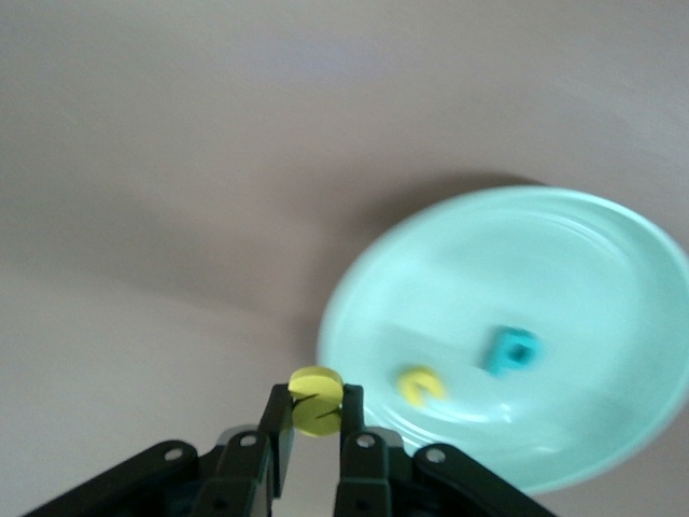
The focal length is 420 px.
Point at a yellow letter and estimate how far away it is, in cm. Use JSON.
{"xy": [315, 401], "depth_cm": 14.8}
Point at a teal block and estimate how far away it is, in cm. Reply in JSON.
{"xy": [510, 351], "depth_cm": 24.2}
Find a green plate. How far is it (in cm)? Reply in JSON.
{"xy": [603, 269], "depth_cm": 22.0}
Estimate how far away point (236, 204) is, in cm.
22.3
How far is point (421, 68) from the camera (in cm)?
19.4
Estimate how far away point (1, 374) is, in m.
0.278
